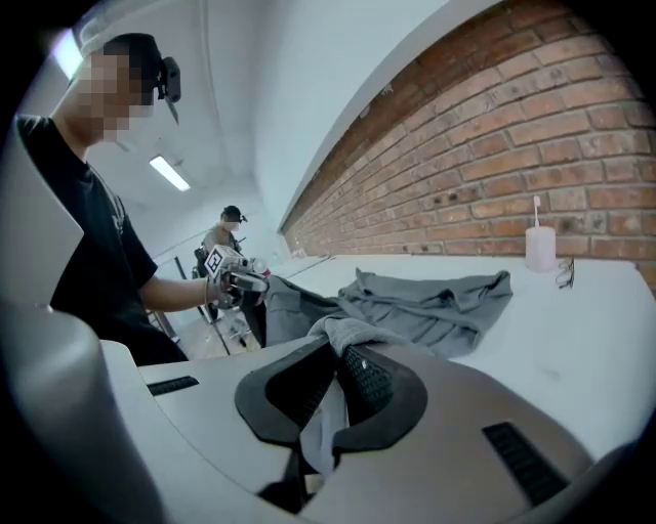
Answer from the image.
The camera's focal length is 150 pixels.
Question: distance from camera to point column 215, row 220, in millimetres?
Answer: 2946 millimetres

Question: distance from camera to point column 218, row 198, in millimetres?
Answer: 2963 millimetres

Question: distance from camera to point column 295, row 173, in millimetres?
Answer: 1098 millimetres

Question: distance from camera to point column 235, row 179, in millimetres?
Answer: 3102 millimetres

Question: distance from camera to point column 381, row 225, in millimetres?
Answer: 782 millimetres

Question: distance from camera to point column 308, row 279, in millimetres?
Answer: 992 millimetres

